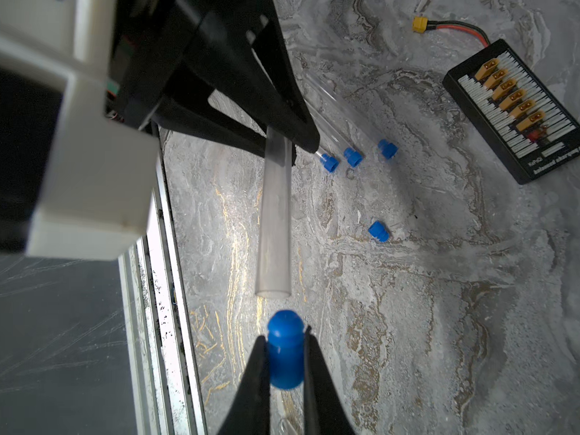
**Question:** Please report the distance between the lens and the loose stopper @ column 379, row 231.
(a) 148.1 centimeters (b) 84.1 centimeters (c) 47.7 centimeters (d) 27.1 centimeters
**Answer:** (d) 27.1 centimeters

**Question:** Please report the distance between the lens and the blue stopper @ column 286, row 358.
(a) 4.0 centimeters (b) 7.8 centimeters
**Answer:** (b) 7.8 centimeters

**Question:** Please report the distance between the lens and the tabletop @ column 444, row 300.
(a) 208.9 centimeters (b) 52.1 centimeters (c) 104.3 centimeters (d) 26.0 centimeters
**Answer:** (d) 26.0 centimeters

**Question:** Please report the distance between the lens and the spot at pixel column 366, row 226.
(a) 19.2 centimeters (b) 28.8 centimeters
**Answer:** (b) 28.8 centimeters

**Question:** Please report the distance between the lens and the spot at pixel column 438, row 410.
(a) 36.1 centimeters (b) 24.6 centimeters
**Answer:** (b) 24.6 centimeters

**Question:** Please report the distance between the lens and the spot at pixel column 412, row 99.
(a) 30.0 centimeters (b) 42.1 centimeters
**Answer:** (a) 30.0 centimeters

